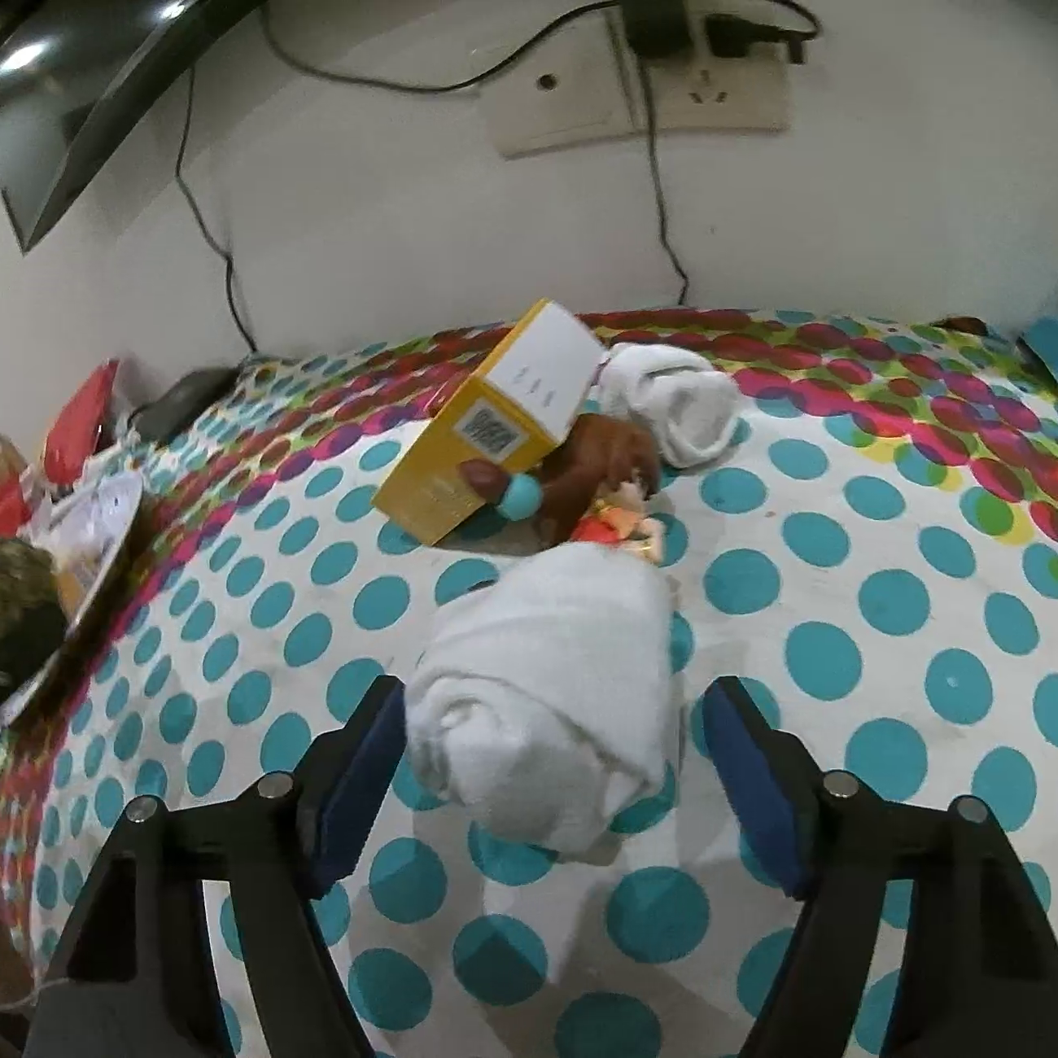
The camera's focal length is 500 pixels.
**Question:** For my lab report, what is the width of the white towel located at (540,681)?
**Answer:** 0.053 m

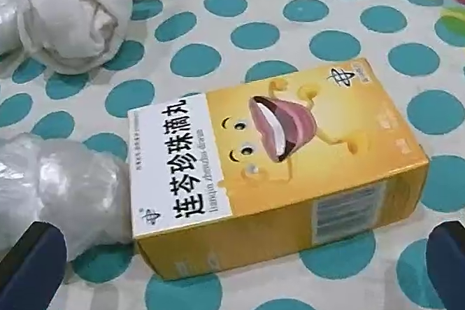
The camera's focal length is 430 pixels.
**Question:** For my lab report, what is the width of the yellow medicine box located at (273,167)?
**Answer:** 0.056 m

